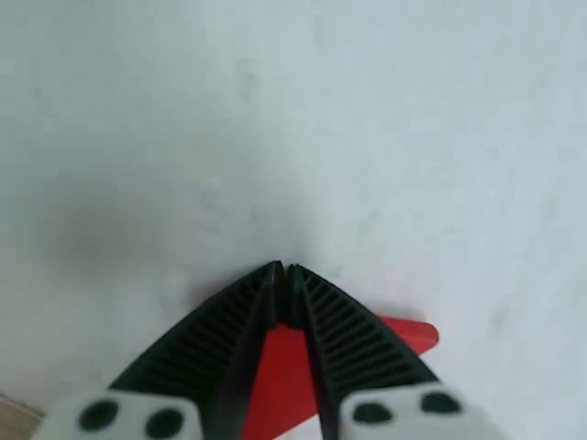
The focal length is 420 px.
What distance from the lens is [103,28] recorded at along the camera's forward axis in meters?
0.100

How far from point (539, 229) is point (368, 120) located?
2.12 inches

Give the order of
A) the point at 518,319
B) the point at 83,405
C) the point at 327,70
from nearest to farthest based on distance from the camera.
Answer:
1. the point at 83,405
2. the point at 327,70
3. the point at 518,319

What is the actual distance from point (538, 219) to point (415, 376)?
0.181ft

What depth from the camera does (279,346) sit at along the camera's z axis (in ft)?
0.417

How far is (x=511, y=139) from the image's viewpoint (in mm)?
102

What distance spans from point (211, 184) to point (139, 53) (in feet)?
0.119

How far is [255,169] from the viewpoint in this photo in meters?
0.109

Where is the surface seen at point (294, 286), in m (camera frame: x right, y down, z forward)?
(0.002, 0.020, 0.113)

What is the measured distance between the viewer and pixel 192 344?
0.310 feet

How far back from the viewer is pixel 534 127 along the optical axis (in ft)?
0.330

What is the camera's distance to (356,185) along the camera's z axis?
0.108 meters

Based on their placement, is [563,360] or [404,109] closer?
[404,109]

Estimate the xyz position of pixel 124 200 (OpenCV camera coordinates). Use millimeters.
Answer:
(-45, -4, 114)

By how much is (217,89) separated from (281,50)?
18 mm

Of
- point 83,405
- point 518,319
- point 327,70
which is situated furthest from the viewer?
point 518,319

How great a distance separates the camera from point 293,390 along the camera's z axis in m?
0.134

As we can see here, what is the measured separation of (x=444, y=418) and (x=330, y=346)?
28 mm

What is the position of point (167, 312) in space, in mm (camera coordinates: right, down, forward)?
(-37, 30, 128)

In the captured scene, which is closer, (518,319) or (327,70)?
(327,70)

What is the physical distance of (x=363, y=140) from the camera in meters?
0.104

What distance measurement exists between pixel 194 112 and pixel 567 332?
0.121 m

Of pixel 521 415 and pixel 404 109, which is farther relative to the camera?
pixel 521 415
